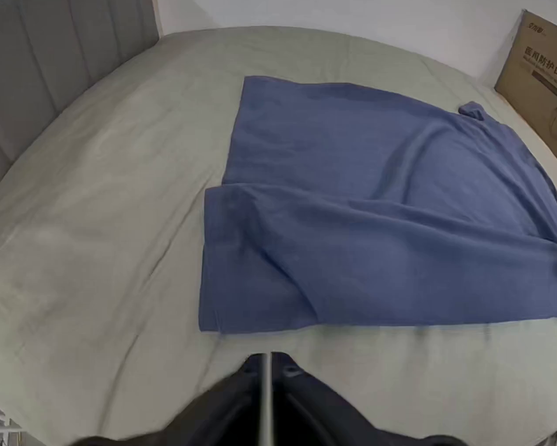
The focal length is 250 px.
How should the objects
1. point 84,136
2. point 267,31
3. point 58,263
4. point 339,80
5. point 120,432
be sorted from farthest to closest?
point 267,31, point 339,80, point 84,136, point 58,263, point 120,432

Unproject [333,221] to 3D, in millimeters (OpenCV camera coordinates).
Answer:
(46, -2, 205)

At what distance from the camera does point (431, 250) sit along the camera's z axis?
0.20 metres

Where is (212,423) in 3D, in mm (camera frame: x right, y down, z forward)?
(-19, 57, 54)

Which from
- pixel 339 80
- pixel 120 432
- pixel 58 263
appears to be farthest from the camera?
pixel 339 80

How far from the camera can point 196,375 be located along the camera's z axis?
0.14 m

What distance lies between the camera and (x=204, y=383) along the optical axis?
0.435ft

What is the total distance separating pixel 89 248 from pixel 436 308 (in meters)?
0.31

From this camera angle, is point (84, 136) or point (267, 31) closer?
point (84, 136)

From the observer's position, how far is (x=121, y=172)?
0.25m

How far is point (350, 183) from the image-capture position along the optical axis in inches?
9.69

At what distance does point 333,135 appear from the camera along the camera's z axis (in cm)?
29.6

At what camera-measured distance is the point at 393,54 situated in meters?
0.66

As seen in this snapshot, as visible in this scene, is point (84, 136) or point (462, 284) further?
point (84, 136)

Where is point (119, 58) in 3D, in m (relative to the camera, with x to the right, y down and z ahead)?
(-0.458, -0.510, 0.547)

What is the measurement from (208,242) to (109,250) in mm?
93

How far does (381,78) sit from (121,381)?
2.113 feet

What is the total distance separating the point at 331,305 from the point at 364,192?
125mm

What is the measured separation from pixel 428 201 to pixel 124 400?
0.33 m

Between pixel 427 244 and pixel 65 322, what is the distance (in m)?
0.32

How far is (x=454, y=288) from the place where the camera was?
0.592 ft

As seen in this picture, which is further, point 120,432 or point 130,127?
point 130,127

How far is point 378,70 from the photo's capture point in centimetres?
51.0
